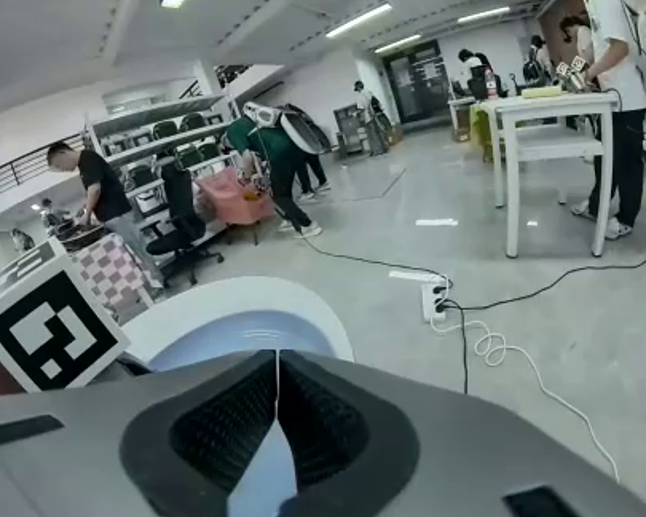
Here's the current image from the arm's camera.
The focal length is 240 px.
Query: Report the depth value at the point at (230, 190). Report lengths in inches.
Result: 99.3 in
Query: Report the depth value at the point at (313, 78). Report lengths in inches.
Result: 179.2 in
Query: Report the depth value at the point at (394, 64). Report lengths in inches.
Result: 184.8 in
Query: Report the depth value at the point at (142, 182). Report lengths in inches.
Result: 82.2 in
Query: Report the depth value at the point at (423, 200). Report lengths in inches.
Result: 87.2 in
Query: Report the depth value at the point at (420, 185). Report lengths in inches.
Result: 100.7 in
